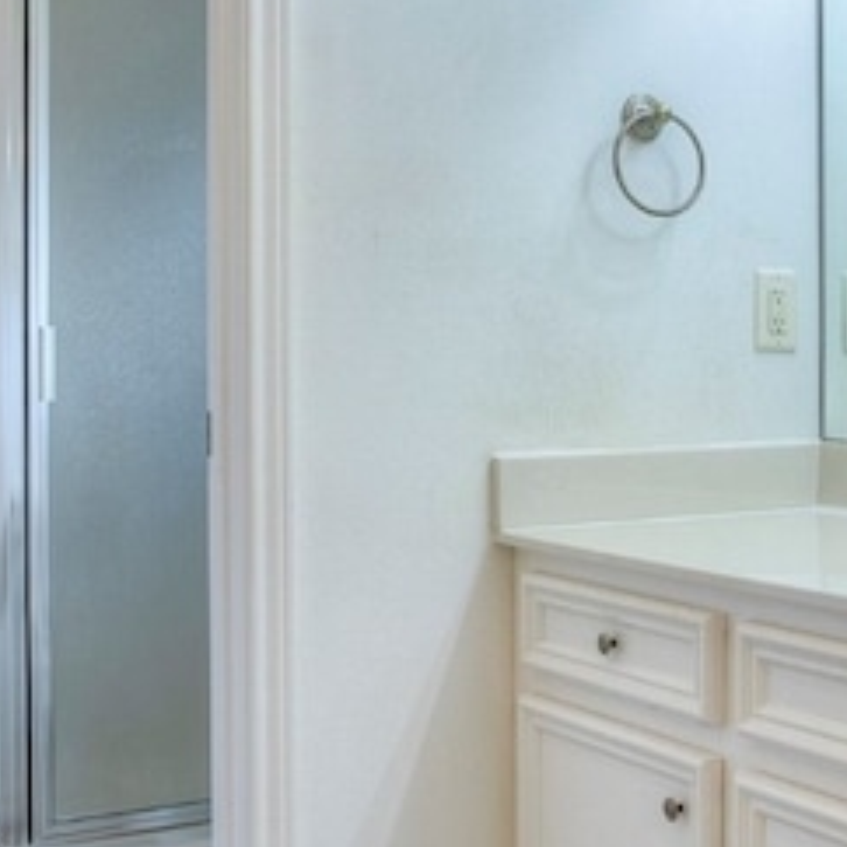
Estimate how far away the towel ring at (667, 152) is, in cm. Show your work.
Edge pixels: (655, 95), (655, 224)
True size ≈ 18.3 cm
Size in pixels = 224 − 95 = 129 px
Focal length ≈ 1660 px
Distance from the camera = focal length × true size / size in pixels = 1660 × 18.3 / 129 = 235.5 cm
